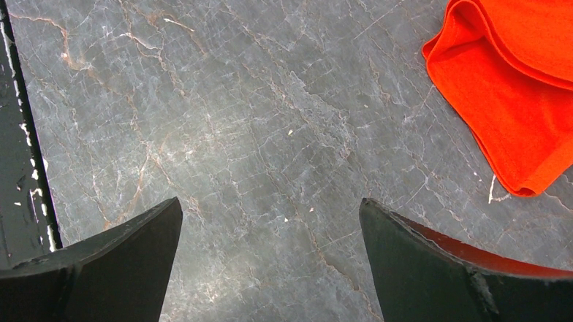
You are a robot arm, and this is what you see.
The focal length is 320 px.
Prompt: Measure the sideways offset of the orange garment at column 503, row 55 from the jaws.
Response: 0.200 m to the right.

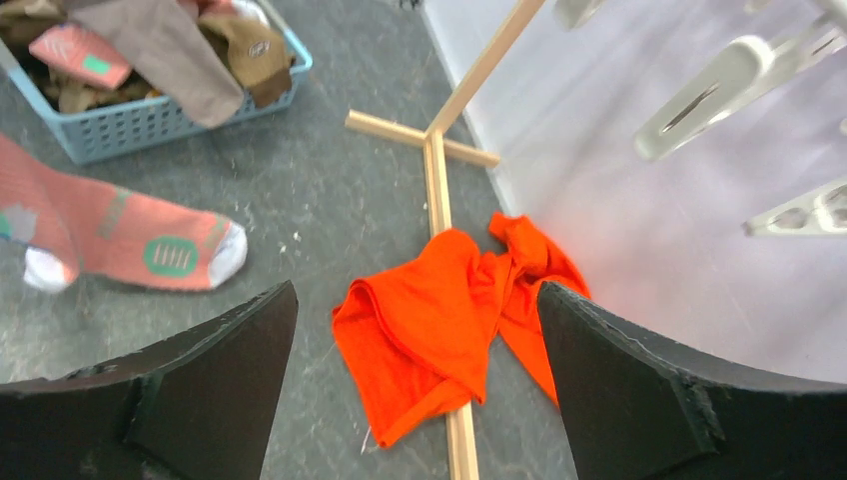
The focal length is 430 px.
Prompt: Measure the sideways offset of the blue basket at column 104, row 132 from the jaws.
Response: 0.313 m to the left.

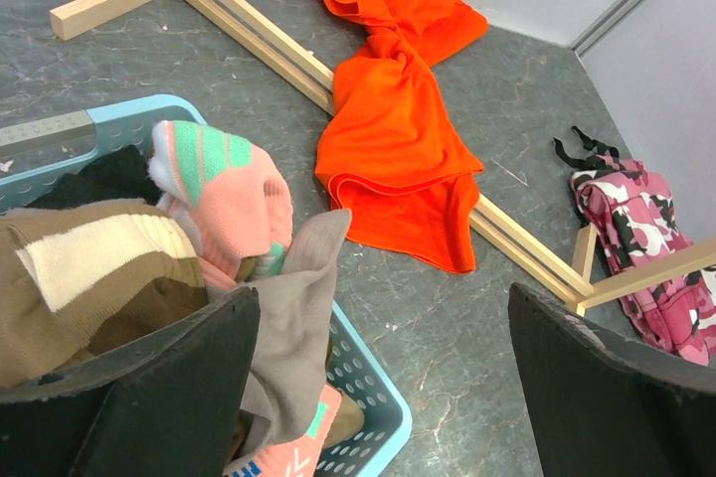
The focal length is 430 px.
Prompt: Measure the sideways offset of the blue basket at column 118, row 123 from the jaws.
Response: 0.177 m to the left.

